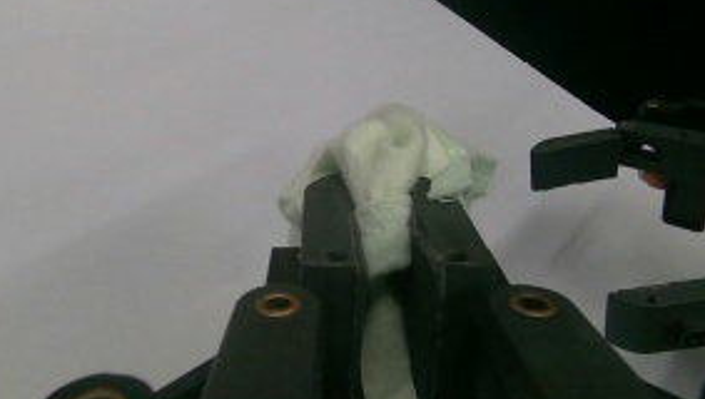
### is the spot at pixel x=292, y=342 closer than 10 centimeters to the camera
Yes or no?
Yes.

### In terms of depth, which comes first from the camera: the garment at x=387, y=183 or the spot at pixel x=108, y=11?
The garment at x=387, y=183.

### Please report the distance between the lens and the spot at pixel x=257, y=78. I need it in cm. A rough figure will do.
Around 32 centimeters.

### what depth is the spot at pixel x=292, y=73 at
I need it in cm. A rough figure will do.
Around 34 centimeters.

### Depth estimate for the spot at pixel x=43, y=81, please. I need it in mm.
Around 272 millimeters.

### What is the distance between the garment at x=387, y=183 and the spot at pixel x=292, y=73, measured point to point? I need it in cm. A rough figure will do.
Around 25 centimeters.

